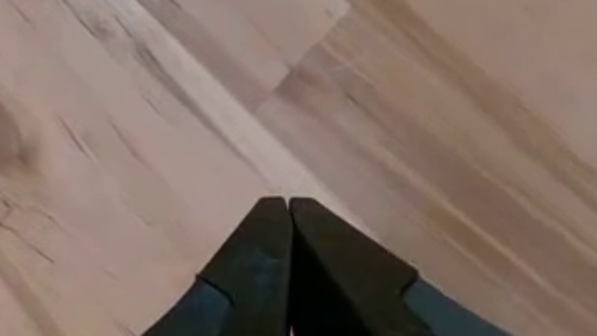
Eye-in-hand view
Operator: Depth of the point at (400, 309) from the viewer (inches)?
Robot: Maybe 2.8 inches.
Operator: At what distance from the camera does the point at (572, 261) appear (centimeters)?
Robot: 17.2 centimeters, roughly.
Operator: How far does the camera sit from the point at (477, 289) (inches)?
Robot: I'd estimate 6.9 inches.
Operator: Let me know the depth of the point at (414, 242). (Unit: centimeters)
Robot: It's roughly 17.9 centimeters from the lens.
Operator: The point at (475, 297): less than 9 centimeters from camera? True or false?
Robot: false
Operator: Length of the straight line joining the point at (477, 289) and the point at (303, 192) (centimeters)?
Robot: Best guess: 5.2 centimeters.
